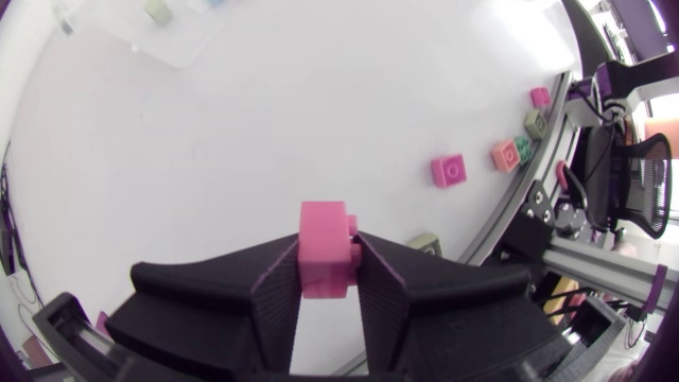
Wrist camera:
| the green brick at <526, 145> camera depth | 9.6 in |
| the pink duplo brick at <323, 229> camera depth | 3.6 in |
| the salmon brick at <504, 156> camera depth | 9.5 in |
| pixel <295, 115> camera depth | 9.2 in |
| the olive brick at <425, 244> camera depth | 9.0 in |
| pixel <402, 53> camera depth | 9.6 in |
